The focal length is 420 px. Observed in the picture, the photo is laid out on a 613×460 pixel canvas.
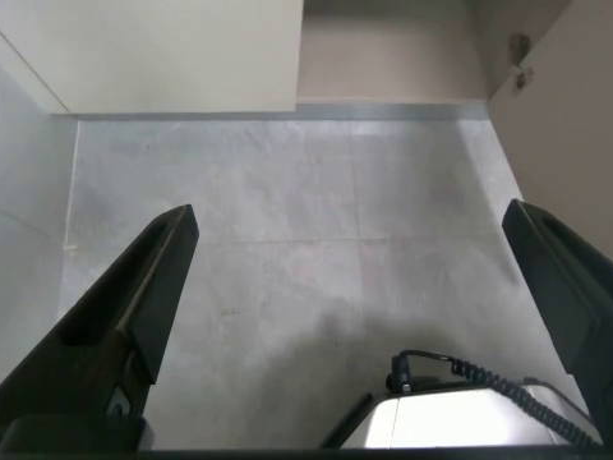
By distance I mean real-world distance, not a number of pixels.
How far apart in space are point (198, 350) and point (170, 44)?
18.43 inches

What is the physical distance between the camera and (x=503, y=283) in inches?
30.39

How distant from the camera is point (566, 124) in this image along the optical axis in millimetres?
559

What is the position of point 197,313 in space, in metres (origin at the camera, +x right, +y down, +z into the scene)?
(-0.184, 0.142, 0.720)

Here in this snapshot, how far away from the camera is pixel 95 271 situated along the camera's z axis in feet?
2.368

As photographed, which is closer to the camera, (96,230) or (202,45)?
(202,45)

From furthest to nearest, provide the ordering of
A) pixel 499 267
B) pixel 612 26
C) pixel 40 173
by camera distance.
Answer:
pixel 499 267 → pixel 40 173 → pixel 612 26

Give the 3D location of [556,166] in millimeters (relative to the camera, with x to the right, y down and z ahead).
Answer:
(361, -91, 591)

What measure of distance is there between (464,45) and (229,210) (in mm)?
517

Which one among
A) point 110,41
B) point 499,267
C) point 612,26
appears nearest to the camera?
point 612,26

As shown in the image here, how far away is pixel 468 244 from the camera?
2.560 feet

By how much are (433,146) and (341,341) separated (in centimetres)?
42.2

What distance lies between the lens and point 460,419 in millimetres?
488

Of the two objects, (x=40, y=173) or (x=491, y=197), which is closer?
(x=40, y=173)

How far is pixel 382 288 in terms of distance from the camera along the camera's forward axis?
0.751 m

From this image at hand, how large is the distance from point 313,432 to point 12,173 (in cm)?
60.1

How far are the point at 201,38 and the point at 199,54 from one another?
0.029m

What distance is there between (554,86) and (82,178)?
77.3 centimetres

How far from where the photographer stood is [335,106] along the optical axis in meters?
0.724

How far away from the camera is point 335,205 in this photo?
786 mm

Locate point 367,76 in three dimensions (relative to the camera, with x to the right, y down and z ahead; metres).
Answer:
(0.104, -0.260, 0.710)

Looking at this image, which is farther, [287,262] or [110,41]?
[287,262]

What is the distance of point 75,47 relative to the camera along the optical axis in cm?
55.1
